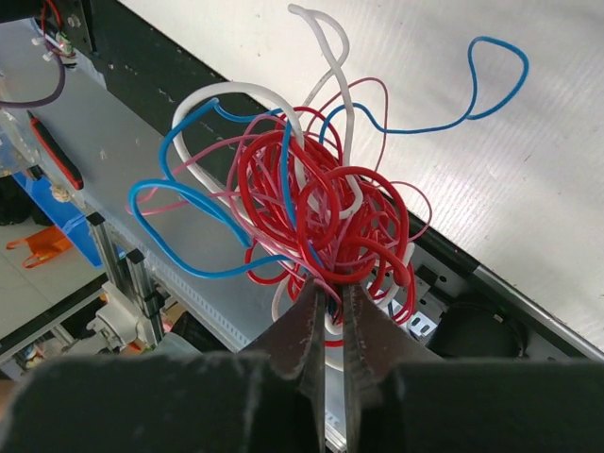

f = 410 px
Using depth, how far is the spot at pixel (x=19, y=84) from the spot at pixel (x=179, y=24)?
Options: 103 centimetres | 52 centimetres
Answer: 52 centimetres
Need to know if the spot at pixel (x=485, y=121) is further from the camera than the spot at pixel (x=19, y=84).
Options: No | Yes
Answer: No
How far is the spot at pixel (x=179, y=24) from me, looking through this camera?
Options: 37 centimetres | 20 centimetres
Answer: 37 centimetres
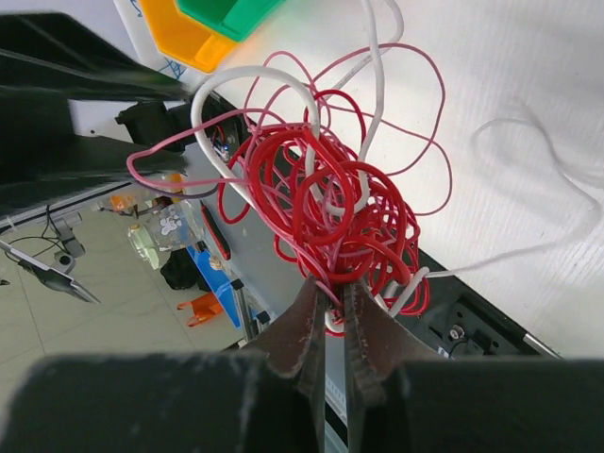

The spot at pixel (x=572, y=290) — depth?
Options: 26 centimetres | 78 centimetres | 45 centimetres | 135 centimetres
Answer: 26 centimetres
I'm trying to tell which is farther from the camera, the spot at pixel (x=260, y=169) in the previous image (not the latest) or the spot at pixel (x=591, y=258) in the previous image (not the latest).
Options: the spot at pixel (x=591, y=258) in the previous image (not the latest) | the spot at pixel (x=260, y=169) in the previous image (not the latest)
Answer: the spot at pixel (x=591, y=258) in the previous image (not the latest)
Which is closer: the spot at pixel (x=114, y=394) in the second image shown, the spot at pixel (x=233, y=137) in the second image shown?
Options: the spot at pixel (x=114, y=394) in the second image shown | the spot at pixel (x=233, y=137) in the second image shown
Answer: the spot at pixel (x=114, y=394) in the second image shown
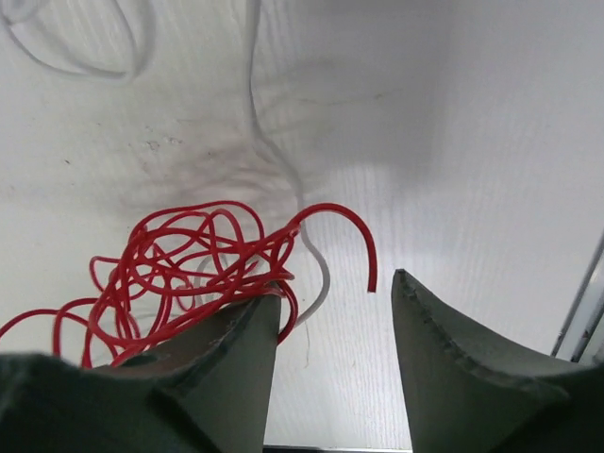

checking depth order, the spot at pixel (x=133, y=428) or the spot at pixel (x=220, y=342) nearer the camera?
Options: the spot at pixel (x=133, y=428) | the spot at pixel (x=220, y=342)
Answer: the spot at pixel (x=133, y=428)
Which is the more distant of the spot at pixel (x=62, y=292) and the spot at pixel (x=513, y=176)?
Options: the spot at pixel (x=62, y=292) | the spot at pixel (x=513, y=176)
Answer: the spot at pixel (x=62, y=292)
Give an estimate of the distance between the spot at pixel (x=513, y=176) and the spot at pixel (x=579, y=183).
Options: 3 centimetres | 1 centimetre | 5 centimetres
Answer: 3 centimetres
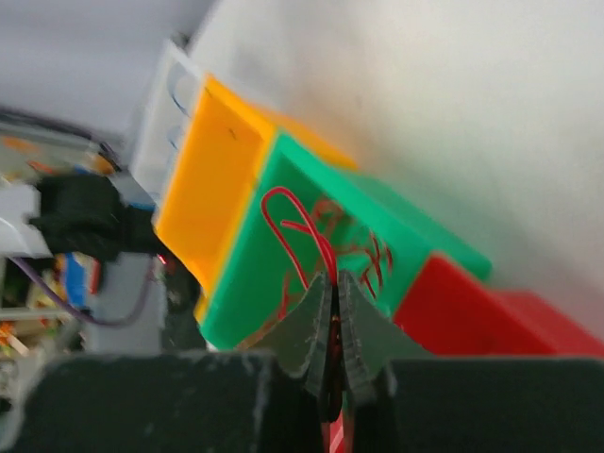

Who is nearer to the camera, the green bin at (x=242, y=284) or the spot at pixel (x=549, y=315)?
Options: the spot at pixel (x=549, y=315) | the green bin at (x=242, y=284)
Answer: the spot at pixel (x=549, y=315)
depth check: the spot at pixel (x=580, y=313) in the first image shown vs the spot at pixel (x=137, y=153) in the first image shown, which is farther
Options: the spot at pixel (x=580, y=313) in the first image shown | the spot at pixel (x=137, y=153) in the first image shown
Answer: the spot at pixel (x=137, y=153) in the first image shown
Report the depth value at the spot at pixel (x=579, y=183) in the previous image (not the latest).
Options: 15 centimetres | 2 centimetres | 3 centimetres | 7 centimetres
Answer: 15 centimetres
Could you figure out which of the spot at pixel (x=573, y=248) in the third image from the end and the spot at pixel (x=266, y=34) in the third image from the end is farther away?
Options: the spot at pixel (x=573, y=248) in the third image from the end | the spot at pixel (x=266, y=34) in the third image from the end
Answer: the spot at pixel (x=266, y=34) in the third image from the end
